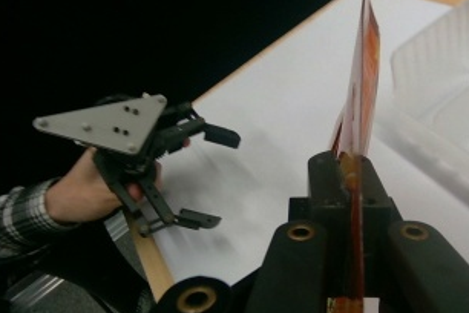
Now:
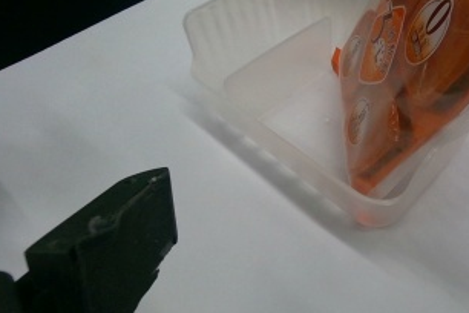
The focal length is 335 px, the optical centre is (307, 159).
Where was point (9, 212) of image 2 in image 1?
[248, 217]
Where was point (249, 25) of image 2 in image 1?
[441, 51]
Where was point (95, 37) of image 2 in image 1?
[278, 60]
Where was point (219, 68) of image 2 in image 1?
[412, 94]
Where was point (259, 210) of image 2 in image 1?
[467, 236]
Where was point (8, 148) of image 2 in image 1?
[234, 162]
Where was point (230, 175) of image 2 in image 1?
[431, 199]
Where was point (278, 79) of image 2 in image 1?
out of view
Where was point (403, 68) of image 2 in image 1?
out of view
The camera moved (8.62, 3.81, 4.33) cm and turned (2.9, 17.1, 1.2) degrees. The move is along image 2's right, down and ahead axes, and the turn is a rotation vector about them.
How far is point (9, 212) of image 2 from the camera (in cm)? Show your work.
Same point in image 1: (248, 217)
Lens distortion: small
With the camera's turn undone = (248, 217) rotated by (-2.9, -17.1, -1.2) degrees = (136, 244)
Parallax in x = 136 − 9 = 127 px
Pixels from centre = 136 − 307 = -171 px
Depth = (focal length × move right − pixels from centre × move ahead) / parallax = (335 × 8.62 − (-171) × 4.33) / 127 = (2887.7 − (-740.43)) / 127 = 3628.13 / 127 = 28.6 cm
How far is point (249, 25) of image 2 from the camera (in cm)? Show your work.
Same point in image 1: (441, 51)
Lens distortion: small
With the camera's turn undone = (441, 51) rotated by (-2.9, -17.1, -1.2) degrees = (332, 75)
Parallax in x = 332 − 249 = 83 px
Pixels from centre = 332 − 307 = 25 px
Depth = (focal length × move right − pixels from centre × move ahead) / parallax = (335 × 8.62 − 25 × 4.33) / 83 = (2887.7 − 108.25) / 83 = 2779.45 / 83 = 33.5 cm
